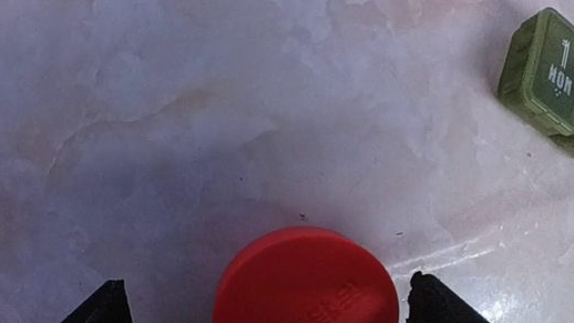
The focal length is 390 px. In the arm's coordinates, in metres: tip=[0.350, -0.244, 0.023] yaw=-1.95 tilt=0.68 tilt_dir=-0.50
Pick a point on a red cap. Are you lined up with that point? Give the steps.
Red cap: at (307, 302)
Where the gripper would land if it went straight down: (269, 301)
Offset right in the picture: about 0.009 m
Offset up in the picture: about 0.000 m
Picture right, in the arm's axes = (cos(yaw), sin(yaw)) = (cos(-1.95), sin(-1.95)) = (-0.370, -0.929)
Picture up, in the arm's axes = (-sin(yaw), cos(yaw)) = (0.929, -0.370)
Move = offset right * picture right + offset up * picture up = 0.009 * (-0.370, -0.929) + 0.000 * (0.929, -0.370) = (-0.003, -0.008) m
Goal = tip + move = (0.350, -0.244) + (-0.003, -0.008) = (0.347, -0.252) m
Distance to move = sqrt((-0.003)^2 + (-0.008)^2) = 0.009 m
Lined up (within 0.02 m)? 0.009 < 0.02, so yes
